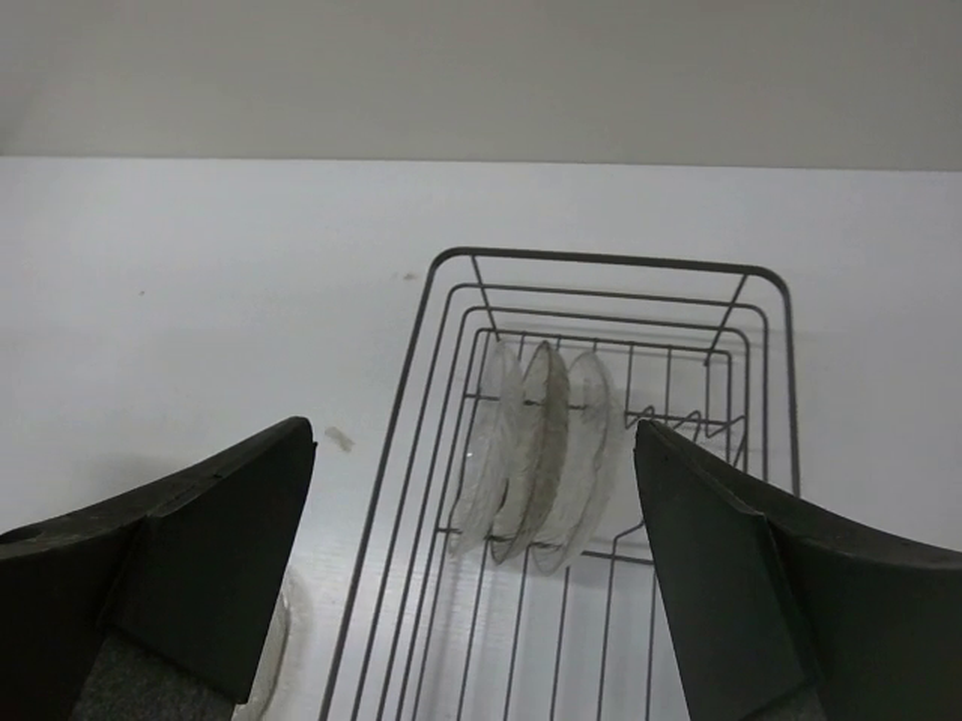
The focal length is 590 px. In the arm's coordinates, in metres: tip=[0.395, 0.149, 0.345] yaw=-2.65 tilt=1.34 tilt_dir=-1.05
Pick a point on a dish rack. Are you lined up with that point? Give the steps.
Dish rack: at (466, 637)
Going straight down, the gripper lands at: (557, 577)
Gap right in the picture: about -0.068 m
Gap up in the picture: about -0.040 m
Picture right, in the arm's axes = (cos(yaw), sin(yaw)) = (cos(-2.65), sin(-2.65)) = (-0.882, -0.472)
Picture up, in the arm's axes = (-sin(yaw), cos(yaw)) = (0.472, -0.882)
Move = gap right * picture right + gap up * picture up = -0.068 * (-0.882, -0.472) + (-0.040) * (0.472, -0.882) = (0.041, 0.067) m
New position = tip + move = (0.395, 0.149) + (0.041, 0.067) = (0.436, 0.216) m
Length of the move = sqrt(0.041^2 + 0.067^2) = 0.079 m
Lined up (within 0.02 m)? 0.079 >= 0.02, so no
